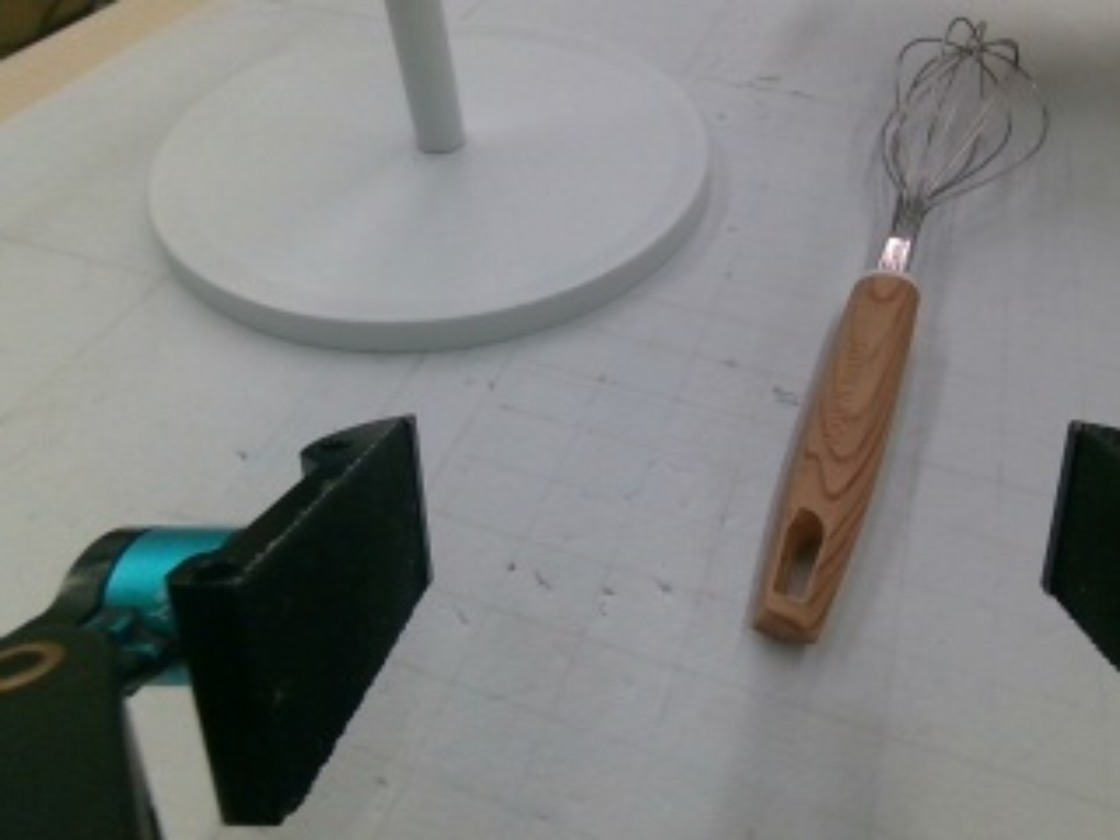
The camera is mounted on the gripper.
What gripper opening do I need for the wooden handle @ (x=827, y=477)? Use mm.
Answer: My estimate is 22 mm.
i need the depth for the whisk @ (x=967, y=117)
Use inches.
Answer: About 13.9 in.
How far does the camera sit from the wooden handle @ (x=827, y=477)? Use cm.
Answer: The wooden handle @ (x=827, y=477) sits about 19.1 cm away.
